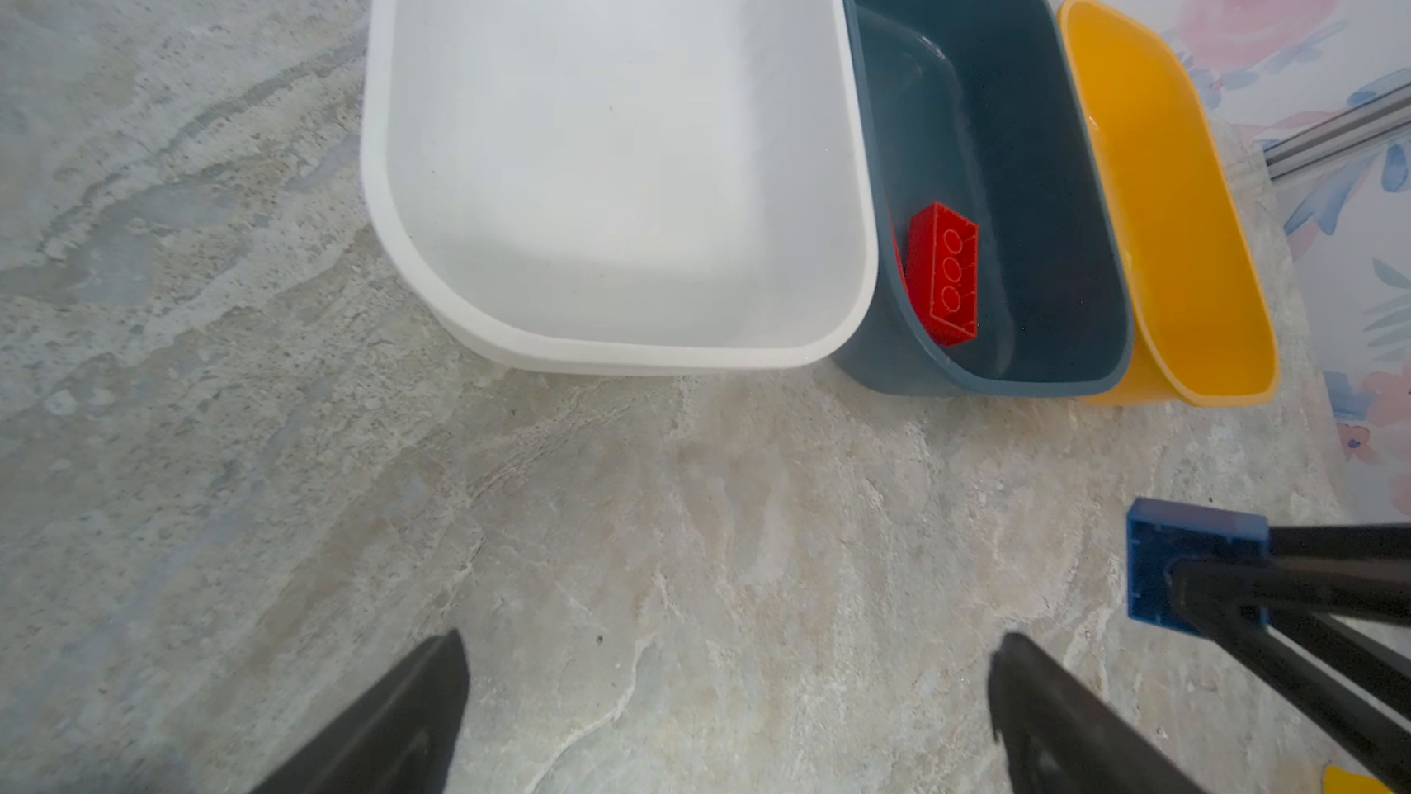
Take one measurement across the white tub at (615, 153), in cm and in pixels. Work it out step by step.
Actual span ≈ 16.6 cm
Opposite edges: (364, 105), (856, 105)
Apparent span = 856 - 364 = 492 px
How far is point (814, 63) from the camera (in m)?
0.237
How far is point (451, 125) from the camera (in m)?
0.209
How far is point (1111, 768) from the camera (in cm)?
6.6
